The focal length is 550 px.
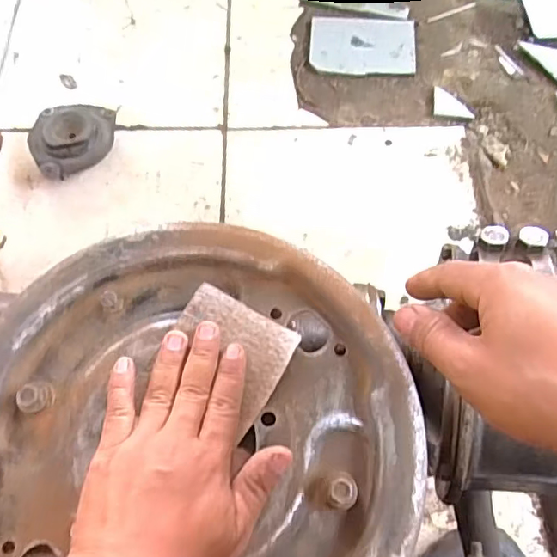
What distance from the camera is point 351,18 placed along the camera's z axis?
0.962m

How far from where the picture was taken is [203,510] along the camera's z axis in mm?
301

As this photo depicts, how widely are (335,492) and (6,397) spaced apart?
22.4cm

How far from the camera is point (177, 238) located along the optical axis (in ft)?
1.275

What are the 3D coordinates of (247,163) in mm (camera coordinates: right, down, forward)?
(-48, -182, 865)

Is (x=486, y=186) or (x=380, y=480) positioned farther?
(x=486, y=186)

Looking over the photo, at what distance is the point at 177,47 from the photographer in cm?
94.8

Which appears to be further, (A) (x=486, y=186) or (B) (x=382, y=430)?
(A) (x=486, y=186)

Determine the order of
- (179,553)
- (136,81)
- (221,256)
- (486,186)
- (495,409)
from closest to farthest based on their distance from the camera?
1. (495,409)
2. (179,553)
3. (221,256)
4. (486,186)
5. (136,81)

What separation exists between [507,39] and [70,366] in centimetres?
92.3

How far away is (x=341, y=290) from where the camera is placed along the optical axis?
375 mm

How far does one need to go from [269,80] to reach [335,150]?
0.176m

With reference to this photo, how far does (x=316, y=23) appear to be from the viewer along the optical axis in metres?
0.959

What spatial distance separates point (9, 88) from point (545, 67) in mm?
900

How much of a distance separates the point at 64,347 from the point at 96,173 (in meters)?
0.539

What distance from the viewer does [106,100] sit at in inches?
35.63

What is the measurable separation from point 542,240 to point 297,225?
1.596 ft

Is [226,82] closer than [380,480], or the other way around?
[380,480]

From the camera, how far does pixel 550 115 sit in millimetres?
884

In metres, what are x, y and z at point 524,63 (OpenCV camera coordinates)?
(0.417, -0.365, 0.926)

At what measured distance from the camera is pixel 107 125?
2.767 ft

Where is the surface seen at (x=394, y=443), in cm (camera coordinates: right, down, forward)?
(7.2, 10.3, 34.1)

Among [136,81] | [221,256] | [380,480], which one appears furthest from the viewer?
[136,81]
